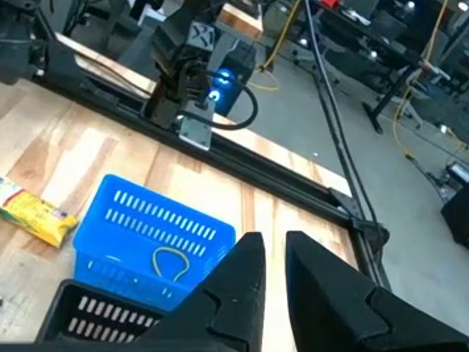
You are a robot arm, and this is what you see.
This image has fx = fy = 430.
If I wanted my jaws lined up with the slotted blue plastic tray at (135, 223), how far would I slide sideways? Left by 5.1 in
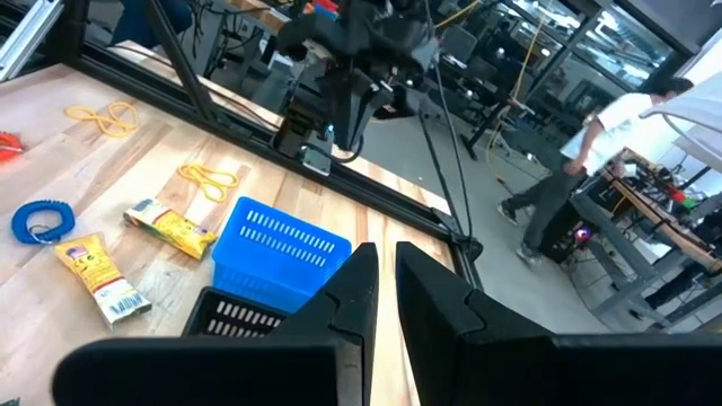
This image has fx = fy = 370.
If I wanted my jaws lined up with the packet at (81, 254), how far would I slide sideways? Left by 10.2 in
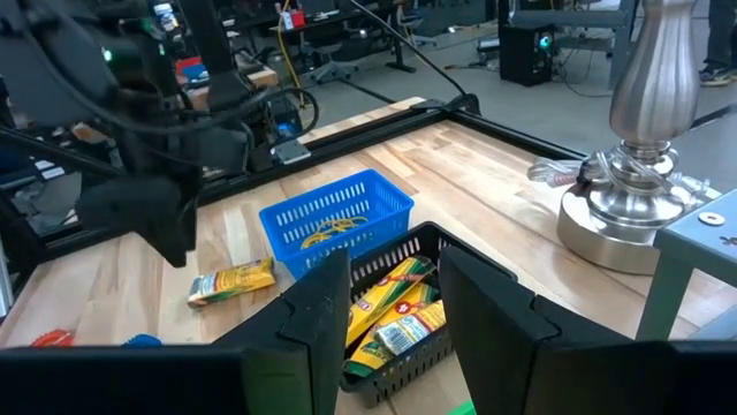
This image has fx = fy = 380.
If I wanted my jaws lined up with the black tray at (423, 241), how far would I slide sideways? Right by 1.8 in
